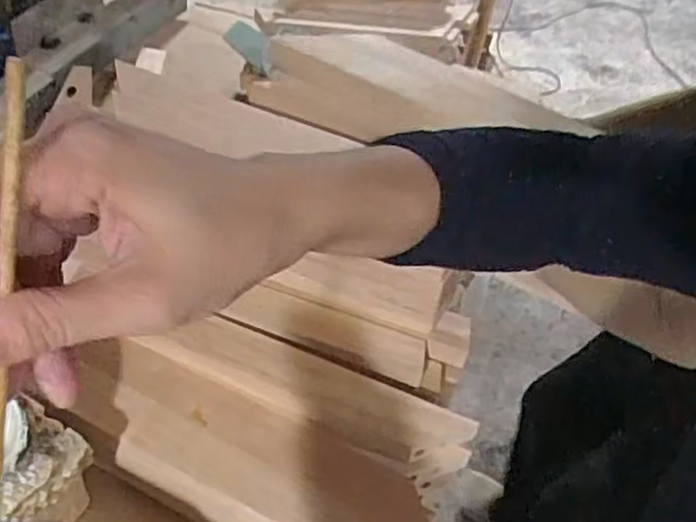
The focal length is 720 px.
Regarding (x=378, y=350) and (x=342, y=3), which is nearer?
(x=378, y=350)

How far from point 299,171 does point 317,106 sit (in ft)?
1.852

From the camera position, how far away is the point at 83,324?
0.685 feet

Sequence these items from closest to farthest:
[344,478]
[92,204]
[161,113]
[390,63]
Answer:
1. [92,204]
2. [344,478]
3. [161,113]
4. [390,63]

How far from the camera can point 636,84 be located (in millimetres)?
2728

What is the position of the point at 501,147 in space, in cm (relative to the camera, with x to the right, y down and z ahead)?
(7.7, -5.7, 36.9)

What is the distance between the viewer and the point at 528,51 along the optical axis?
2768mm

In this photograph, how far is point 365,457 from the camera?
671 millimetres

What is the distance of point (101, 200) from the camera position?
207 millimetres

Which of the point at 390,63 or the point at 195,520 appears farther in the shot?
the point at 390,63

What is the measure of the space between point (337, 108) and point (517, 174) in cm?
47.0

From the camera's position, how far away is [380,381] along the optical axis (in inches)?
28.01

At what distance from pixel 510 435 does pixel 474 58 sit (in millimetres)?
1451

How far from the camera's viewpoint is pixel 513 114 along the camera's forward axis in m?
0.846

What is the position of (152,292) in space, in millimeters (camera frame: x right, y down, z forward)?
(-59, 10, 214)

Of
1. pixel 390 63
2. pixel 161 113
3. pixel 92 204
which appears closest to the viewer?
pixel 92 204

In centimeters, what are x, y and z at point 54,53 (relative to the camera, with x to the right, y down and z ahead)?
(-46.6, -33.0, 110.6)

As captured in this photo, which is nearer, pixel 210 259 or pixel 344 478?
pixel 210 259

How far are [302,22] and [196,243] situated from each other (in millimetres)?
969

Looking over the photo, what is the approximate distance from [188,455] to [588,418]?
57.6 cm

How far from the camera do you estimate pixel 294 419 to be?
2.220 feet

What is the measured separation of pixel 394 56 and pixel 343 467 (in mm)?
453

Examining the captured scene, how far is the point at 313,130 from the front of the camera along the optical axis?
0.748m
